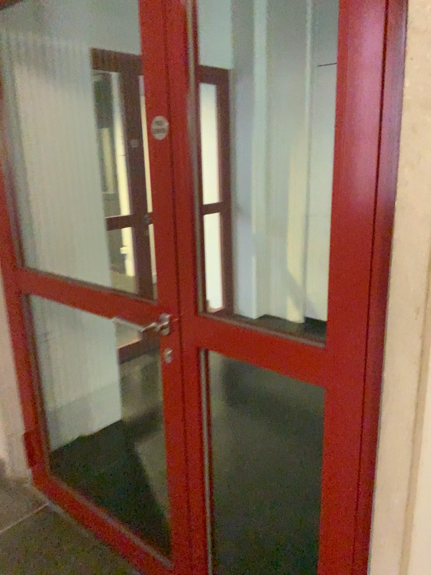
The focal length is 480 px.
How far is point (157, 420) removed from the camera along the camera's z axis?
2908 millimetres

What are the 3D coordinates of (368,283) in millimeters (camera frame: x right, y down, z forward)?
(310, 4, 964)

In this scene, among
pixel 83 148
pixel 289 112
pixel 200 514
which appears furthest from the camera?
pixel 289 112

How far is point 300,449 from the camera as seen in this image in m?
2.52

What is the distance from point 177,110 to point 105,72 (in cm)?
175

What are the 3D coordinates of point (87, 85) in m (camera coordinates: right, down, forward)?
(-0.64, -0.99, 2.40)

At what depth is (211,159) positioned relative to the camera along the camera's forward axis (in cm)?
422

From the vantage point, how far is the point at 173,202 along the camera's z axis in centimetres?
124

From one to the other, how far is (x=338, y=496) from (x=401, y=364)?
17.0 inches

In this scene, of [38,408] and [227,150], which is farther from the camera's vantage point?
[227,150]

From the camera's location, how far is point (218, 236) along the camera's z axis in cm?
439

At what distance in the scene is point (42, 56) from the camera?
7.20 ft

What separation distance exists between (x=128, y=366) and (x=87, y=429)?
477 mm

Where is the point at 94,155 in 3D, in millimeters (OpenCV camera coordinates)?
(-625, -655, 2477)

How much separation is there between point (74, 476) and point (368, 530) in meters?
1.73

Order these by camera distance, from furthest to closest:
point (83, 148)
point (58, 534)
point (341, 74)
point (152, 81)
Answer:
point (83, 148)
point (58, 534)
point (152, 81)
point (341, 74)

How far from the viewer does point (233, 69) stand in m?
3.99

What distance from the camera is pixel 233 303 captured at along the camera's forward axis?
4.62 meters

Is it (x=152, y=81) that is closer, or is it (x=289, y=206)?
(x=152, y=81)

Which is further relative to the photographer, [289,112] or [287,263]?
[287,263]

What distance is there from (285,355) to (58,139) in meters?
1.74

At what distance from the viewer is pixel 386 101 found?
875 millimetres

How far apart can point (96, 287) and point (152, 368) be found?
1.72 meters
